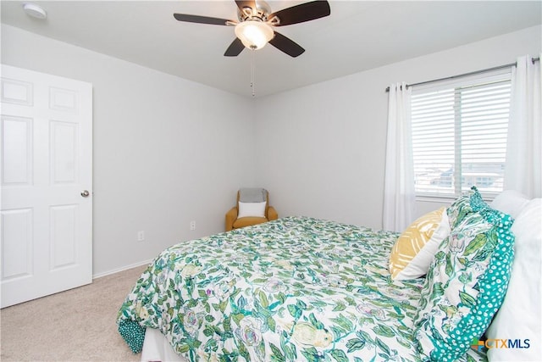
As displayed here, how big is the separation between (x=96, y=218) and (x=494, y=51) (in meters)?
4.35

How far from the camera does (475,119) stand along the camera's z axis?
2.51 meters

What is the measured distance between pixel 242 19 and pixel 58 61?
204cm

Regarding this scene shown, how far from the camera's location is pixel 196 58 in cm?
280

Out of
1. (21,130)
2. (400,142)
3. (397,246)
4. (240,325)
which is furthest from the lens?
(400,142)

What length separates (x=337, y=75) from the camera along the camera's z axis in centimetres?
328

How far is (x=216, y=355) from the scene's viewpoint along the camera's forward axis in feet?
3.60

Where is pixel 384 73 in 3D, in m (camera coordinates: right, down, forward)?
(1.36, -1.30, 3.00)

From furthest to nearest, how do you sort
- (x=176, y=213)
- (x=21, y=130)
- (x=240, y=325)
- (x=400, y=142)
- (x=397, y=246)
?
(x=176, y=213)
(x=400, y=142)
(x=21, y=130)
(x=397, y=246)
(x=240, y=325)

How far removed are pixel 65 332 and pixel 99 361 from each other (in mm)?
495

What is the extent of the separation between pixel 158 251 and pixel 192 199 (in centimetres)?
81

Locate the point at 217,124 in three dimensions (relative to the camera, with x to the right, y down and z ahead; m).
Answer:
(-0.84, -0.88, 3.87)

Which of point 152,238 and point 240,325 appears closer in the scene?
point 240,325

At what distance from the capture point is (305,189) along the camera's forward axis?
3.78m

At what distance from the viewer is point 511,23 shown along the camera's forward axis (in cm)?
214

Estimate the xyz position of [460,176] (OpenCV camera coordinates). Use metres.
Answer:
(1.99, -0.04, 2.61)

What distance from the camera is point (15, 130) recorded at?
7.08ft

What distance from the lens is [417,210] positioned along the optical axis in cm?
285

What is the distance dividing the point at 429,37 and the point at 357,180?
1.66 m

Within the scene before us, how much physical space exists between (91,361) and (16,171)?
1744 mm

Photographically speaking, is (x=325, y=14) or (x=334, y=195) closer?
(x=325, y=14)

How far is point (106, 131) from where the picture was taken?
277 centimetres

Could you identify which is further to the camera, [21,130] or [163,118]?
[163,118]
